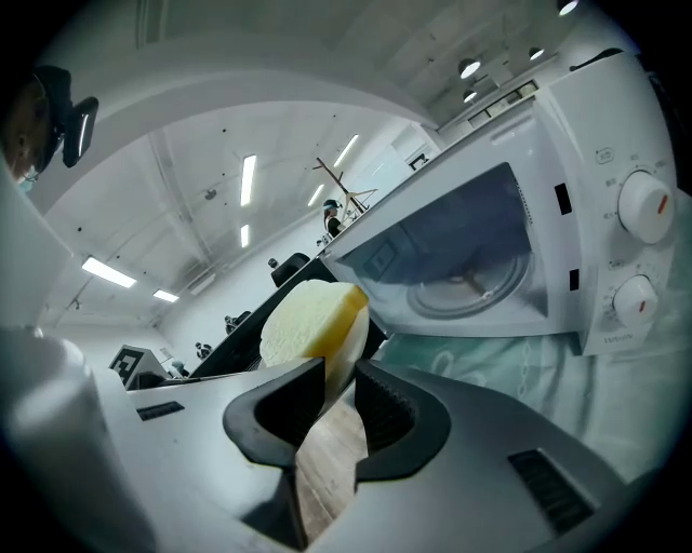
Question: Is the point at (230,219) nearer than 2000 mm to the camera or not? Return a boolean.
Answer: false

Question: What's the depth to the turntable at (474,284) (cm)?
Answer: around 23.8 cm

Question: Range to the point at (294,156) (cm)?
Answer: around 315.2 cm

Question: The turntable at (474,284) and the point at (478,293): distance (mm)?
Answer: around 26 mm

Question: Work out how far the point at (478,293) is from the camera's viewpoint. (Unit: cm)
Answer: around 21.8 cm

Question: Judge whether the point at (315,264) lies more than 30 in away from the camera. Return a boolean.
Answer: false

